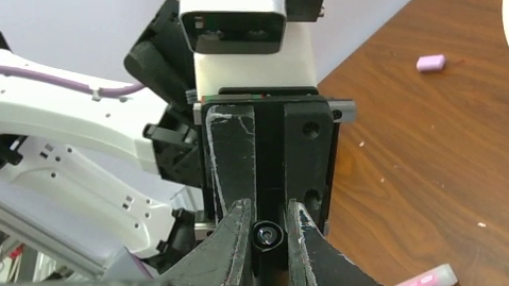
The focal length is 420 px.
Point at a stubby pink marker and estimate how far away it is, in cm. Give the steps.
Position in the image: (429, 63)
Endpoints: (417, 63), (444, 63)
Apparent span = 444 - 417 = 27 px
Physical span: about 4.1 cm
Depth = focal length * physical span / apparent span = 420 * 4.1 / 27 = 63.8 cm
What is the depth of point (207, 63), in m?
0.194
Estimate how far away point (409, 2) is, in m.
0.810
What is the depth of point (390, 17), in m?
0.831
